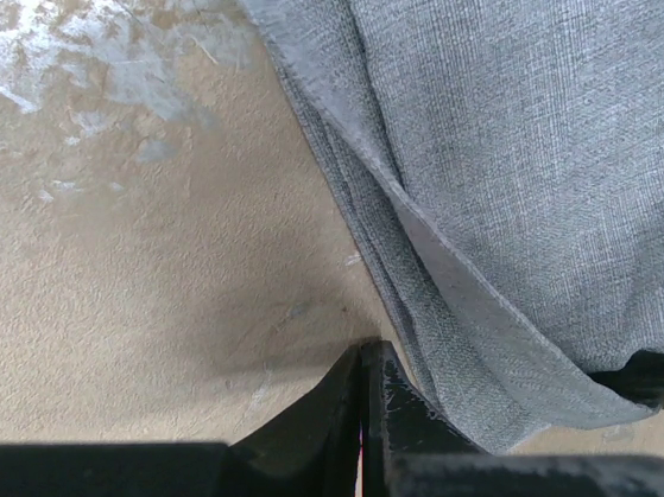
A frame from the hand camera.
Input: Looking at the gripper, is the grey cloth at x=601, y=141 off to its left or its right? Tell me briefly.
Output: The grey cloth at x=601, y=141 lies to the gripper's right.
Input: Would the grey cloth at x=601, y=141 remain out ahead of the end effector after it moves 70 mm forward? Return a boolean.
Output: false
